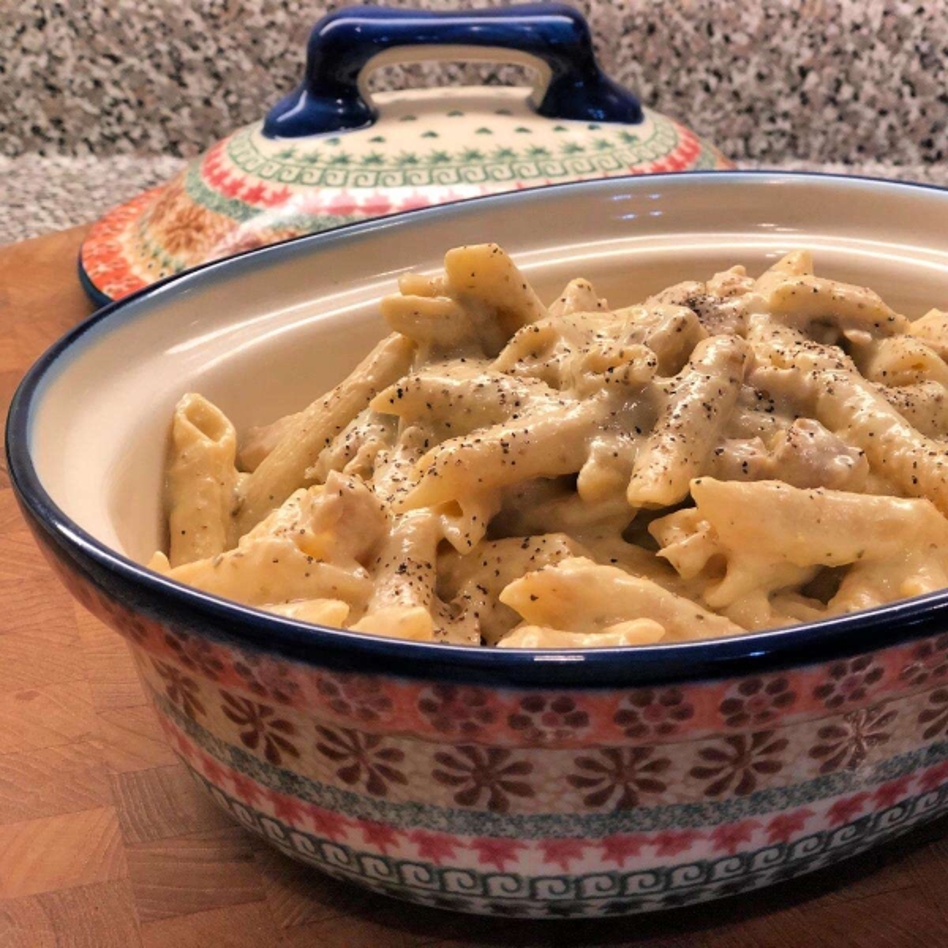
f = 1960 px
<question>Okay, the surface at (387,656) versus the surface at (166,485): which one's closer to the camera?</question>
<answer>surface at (387,656)</answer>
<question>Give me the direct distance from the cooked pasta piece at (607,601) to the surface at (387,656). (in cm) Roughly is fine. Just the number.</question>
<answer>7</answer>
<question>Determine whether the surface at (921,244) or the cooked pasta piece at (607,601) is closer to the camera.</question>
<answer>cooked pasta piece at (607,601)</answer>
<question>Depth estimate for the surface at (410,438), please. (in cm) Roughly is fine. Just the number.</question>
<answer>42</answer>
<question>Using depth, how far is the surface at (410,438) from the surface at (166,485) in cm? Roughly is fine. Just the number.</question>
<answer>5</answer>
